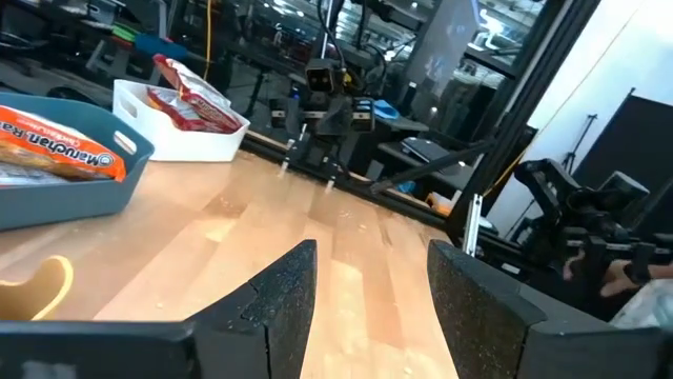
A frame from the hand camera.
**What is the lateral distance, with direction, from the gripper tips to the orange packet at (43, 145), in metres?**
It's 0.268 meters to the left.

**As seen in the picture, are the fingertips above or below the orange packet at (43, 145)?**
In the picture, the fingertips are below the orange packet at (43, 145).

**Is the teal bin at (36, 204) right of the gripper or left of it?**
Left for the teal bin.

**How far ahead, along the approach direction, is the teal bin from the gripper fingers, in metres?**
Looks like 0.178 meters.

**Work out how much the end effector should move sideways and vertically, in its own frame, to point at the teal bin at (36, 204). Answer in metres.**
The gripper should go 0.279 meters to the left and 0.056 meters down.

